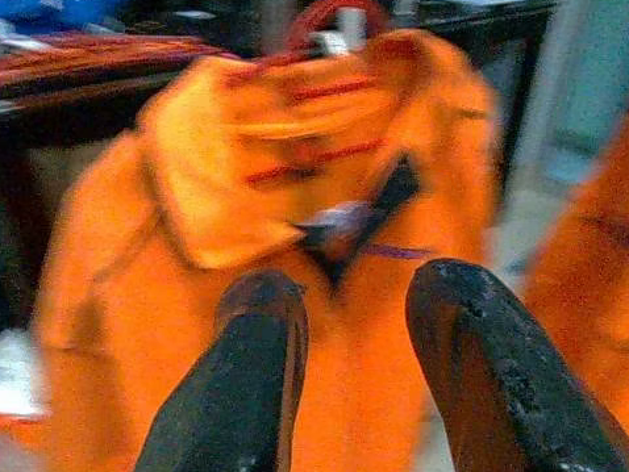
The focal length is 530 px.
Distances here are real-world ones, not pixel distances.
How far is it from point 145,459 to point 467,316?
1.81 inches

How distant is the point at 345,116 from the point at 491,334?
1.018ft

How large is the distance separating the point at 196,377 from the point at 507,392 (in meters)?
0.038

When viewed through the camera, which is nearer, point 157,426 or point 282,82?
point 157,426

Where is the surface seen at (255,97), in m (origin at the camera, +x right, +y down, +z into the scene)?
(-0.037, -0.087, 0.339)

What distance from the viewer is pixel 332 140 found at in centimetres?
36.7

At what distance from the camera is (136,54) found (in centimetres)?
79.4

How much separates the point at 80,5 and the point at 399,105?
29.36 inches

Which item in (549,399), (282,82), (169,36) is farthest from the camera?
(169,36)

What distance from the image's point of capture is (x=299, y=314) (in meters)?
0.087

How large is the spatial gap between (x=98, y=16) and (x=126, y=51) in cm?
18.7

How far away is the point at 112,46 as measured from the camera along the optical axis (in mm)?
812

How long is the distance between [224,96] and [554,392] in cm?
29.6

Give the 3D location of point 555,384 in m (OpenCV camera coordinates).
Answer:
(0.029, 0.018, 0.062)

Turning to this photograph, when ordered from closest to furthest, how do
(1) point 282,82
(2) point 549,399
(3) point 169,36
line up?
(2) point 549,399 < (1) point 282,82 < (3) point 169,36

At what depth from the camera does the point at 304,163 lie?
0.367 meters

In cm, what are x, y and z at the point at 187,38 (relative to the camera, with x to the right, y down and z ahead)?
(-20.5, -31.7, 86.3)

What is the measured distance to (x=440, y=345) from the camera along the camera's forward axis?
0.084 meters

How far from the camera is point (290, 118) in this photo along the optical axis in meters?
0.353

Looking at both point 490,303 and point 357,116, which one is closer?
point 490,303

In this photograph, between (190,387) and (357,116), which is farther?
(357,116)

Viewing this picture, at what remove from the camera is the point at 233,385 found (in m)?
0.064

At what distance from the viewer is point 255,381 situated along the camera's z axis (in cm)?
6.4
